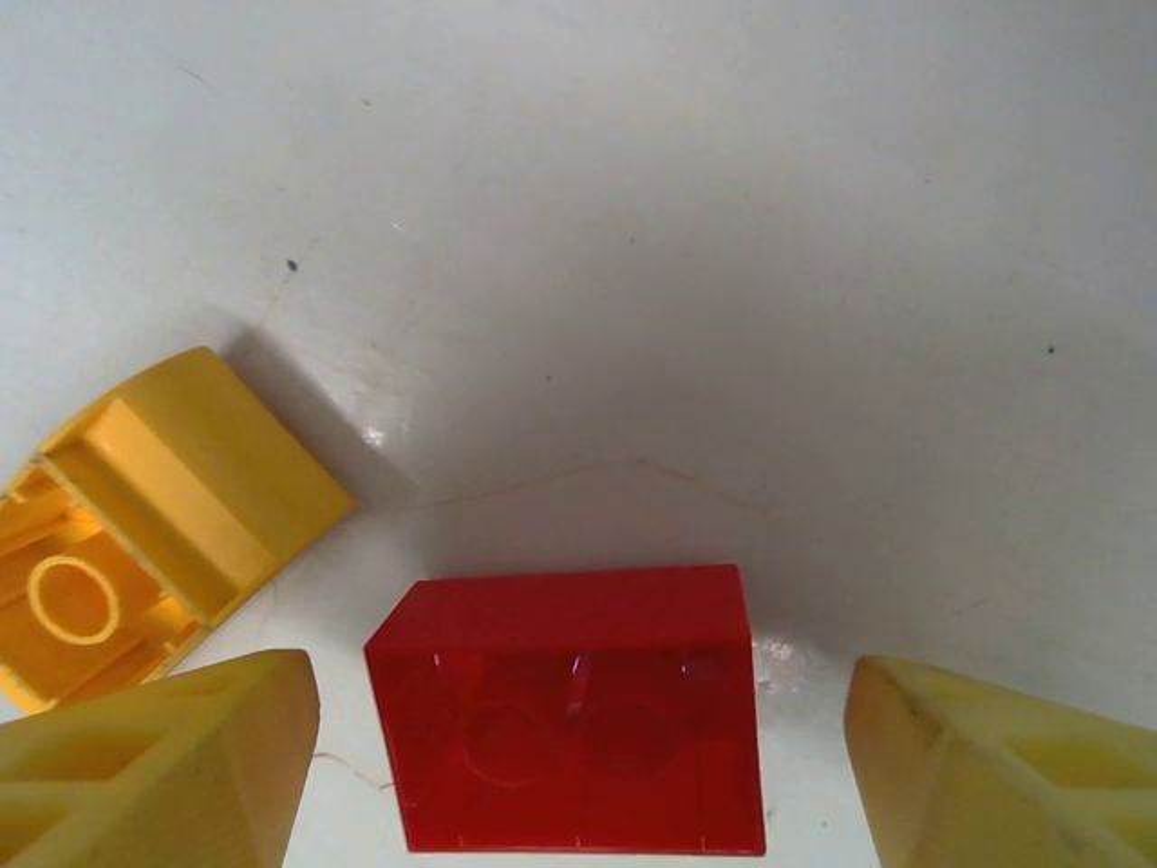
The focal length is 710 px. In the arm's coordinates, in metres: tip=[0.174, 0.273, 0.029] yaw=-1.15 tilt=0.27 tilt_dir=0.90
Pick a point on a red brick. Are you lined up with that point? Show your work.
Red brick: at (572, 706)
Where the gripper would land: (585, 687)
Gap right in the image ≈ -0.002 m
Gap up in the image ≈ 0.001 m
Image right, in the arm's axes = (cos(yaw), sin(yaw)) = (cos(-1.15), sin(-1.15)) = (0.408, -0.913)
Image up, in the arm's axes = (-sin(yaw), cos(yaw)) = (0.913, 0.408)
Move = gap right × image right + gap up × image up = -0.002 × (0.408, -0.913) + 0.001 × (0.913, 0.408) = (0.000, 0.002) m
Target = tip + move = (0.174, 0.273) + (0.000, 0.002) = (0.174, 0.275) m
Length of the move = √(0.000² + 0.002²) = 0.002 m
Lined up (within 0.02 m)? 0.002 < 0.02, so yes
